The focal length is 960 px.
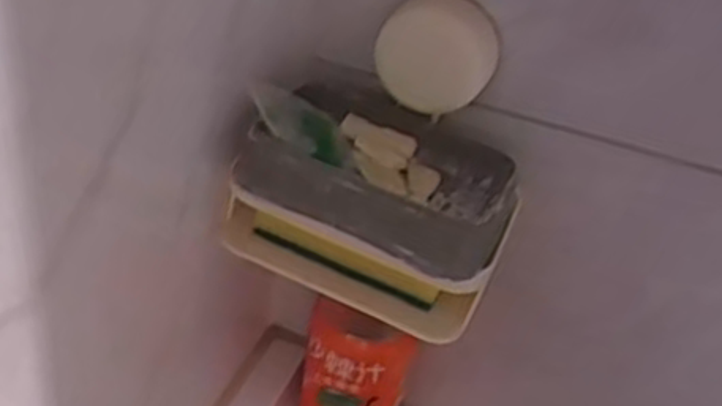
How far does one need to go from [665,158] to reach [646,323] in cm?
10.4

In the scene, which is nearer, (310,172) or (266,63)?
(310,172)

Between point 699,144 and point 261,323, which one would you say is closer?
point 699,144

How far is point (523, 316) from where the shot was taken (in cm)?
56.5

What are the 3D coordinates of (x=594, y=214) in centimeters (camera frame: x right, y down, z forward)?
(11.6, 0.6, 50.3)

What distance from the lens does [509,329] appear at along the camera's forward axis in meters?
0.57

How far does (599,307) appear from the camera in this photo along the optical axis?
541mm

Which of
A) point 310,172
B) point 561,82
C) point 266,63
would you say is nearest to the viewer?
point 310,172

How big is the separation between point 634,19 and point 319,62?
155mm

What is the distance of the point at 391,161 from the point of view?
1.559 ft

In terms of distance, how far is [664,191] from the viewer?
1.580 ft

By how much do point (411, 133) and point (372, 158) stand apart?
26 mm

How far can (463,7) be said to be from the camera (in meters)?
0.46

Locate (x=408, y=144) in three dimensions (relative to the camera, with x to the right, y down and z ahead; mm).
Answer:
(23, -29, 487)

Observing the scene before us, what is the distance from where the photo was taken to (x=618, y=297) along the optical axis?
53.2 cm

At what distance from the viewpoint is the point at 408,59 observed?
464 millimetres

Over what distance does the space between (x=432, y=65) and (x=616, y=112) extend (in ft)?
0.29

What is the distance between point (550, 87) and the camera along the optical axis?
1.568 ft

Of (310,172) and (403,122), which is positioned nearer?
(310,172)

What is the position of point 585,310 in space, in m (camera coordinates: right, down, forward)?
(0.122, 0.060, 0.547)

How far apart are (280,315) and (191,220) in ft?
0.50

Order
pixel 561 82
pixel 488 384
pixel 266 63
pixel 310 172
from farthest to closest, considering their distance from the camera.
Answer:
1. pixel 488 384
2. pixel 266 63
3. pixel 561 82
4. pixel 310 172

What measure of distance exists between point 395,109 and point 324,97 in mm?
37
